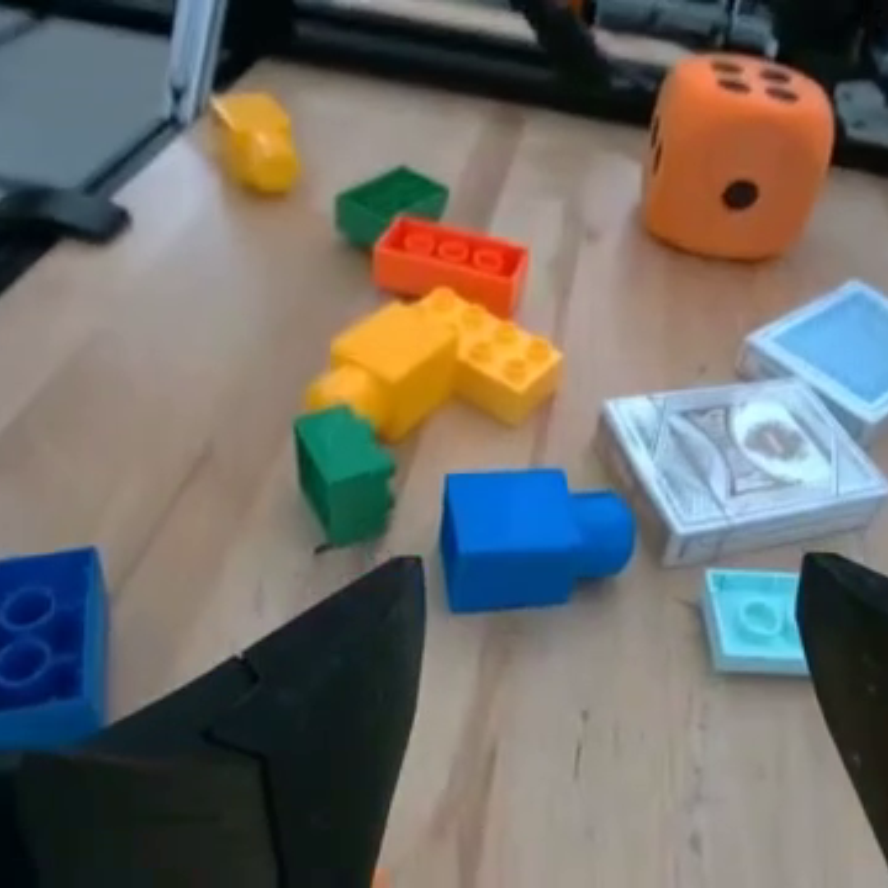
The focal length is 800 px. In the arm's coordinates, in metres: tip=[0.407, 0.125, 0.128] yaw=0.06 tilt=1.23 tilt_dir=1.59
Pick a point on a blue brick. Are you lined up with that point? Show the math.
Blue brick: at (529, 536)
Spot straight below the gripper: below the image
Gap right in the image ≈ -0.003 m
Gap up in the image ≈ 0.089 m
Image right, in the arm's axes = (cos(yaw), sin(yaw)) = (cos(0.06), sin(0.06)) = (0.998, 0.060)
Image up, in the arm's axes = (-sin(yaw), cos(yaw)) = (-0.060, 0.998)
Move = gap right * image right + gap up * image up = -0.003 * (0.998, 0.060) + 0.089 * (-0.060, 0.998) = (-0.008, 0.089) m
New position = tip + move = (0.407, 0.125) + (-0.008, 0.089) = (0.399, 0.214) m
Distance to move = sqrt((-0.008)^2 + 0.089^2) = 0.089 m
Lined up (within 0.02 m)? 0.089 >= 0.02, so no
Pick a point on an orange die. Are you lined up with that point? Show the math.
Orange die: at (741, 151)
Spot straight below the gripper: below the image
Gap right in the image ≈ 0.094 m
Gap up in the image ≈ 0.309 m
Image right, in the arm's axes = (cos(yaw), sin(yaw)) = (cos(0.06), sin(0.06)) = (0.998, 0.060)
Image up, in the arm's axes = (-sin(yaw), cos(yaw)) = (-0.060, 0.998)
Move = gap right * image right + gap up * image up = 0.094 * (0.998, 0.060) + 0.309 * (-0.060, 0.998) = (0.075, 0.314) m
New position = tip + move = (0.407, 0.125) + (0.075, 0.314) = (0.482, 0.439) m
Distance to move = sqrt(0.075^2 + 0.314^2) = 0.323 m
Lined up (within 0.02 m)? 0.323 >= 0.02, so no
